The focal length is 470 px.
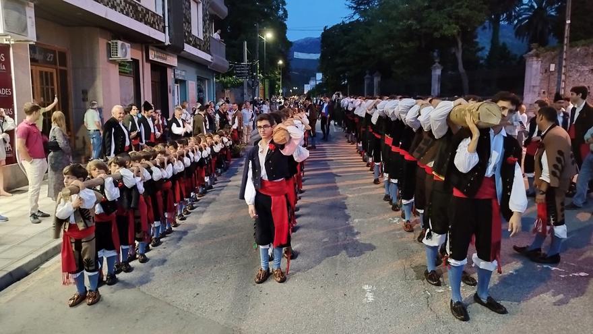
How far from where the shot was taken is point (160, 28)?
1731cm

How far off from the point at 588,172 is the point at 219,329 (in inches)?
276

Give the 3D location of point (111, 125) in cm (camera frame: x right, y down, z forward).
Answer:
(-358, -81, 904)

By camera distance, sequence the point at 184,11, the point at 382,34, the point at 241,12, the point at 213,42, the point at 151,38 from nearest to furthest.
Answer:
the point at 151,38 < the point at 184,11 < the point at 213,42 < the point at 382,34 < the point at 241,12

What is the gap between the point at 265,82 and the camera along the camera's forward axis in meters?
52.2

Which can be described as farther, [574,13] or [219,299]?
[574,13]

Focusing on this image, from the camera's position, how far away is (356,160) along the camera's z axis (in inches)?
574

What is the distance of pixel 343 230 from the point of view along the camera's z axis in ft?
22.9

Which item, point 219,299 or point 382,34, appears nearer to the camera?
point 219,299

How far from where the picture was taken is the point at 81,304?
460 cm

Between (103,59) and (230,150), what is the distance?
15.3 feet

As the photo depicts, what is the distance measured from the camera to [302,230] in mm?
7047

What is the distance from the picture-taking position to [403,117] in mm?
6582

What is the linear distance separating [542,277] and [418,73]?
31584 millimetres

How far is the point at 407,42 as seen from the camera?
3200 centimetres

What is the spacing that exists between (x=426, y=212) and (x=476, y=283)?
2.88ft

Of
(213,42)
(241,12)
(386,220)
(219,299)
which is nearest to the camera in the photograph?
(219,299)

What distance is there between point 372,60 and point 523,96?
15.6 m

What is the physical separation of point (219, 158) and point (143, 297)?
7025 mm

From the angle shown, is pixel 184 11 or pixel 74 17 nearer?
pixel 74 17

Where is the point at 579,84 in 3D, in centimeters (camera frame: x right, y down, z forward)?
(1431, -418, 2356)

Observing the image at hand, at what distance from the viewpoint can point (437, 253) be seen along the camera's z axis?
496 cm

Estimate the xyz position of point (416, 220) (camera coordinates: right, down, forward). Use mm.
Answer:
(1871, 833, 7301)
